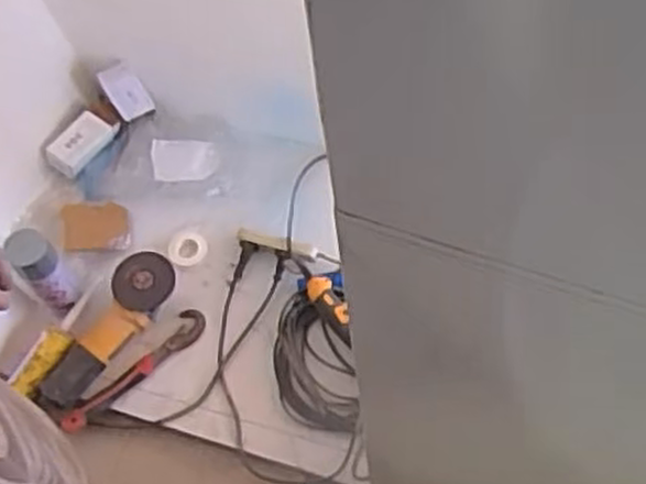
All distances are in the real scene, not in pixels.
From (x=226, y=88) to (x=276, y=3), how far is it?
20.1 cm

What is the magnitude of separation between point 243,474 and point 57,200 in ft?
1.997

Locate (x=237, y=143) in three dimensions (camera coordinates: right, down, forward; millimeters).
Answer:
(-156, -182, 1581)

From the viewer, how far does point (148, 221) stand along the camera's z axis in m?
1.560

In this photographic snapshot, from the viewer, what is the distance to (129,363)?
4.669 feet

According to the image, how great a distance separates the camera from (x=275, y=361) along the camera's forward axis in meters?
1.411

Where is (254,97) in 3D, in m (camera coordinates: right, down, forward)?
(-0.122, -0.264, 1.557)

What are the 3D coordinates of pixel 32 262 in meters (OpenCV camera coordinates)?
(-0.433, 0.032, 1.320)

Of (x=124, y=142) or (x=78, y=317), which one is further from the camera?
(x=124, y=142)

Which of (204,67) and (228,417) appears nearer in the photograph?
(228,417)

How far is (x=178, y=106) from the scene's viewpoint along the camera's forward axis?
62.67 inches

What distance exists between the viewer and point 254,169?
1.540 metres

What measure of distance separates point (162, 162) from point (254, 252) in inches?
9.78

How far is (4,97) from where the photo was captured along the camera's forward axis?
154.6 centimetres

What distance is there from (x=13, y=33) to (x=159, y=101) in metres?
0.257

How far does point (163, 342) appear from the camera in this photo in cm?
144.1

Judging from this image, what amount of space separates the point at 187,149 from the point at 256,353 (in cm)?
41.3

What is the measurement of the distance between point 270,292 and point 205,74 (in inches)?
16.43

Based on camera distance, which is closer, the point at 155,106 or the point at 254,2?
the point at 254,2

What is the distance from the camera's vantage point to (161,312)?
147.4cm

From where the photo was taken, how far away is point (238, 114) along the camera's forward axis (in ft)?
5.195
